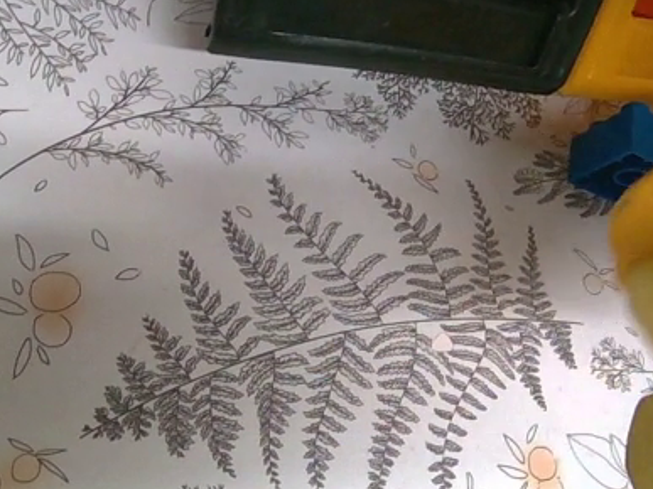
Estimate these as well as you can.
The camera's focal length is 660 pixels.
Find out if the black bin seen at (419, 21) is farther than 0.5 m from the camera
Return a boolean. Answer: False
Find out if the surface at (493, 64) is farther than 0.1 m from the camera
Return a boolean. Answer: True
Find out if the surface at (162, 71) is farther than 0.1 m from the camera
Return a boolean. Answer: True
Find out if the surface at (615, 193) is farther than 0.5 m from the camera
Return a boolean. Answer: False
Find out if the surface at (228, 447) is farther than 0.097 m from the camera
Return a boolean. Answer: True
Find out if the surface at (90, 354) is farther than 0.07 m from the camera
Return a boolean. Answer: True
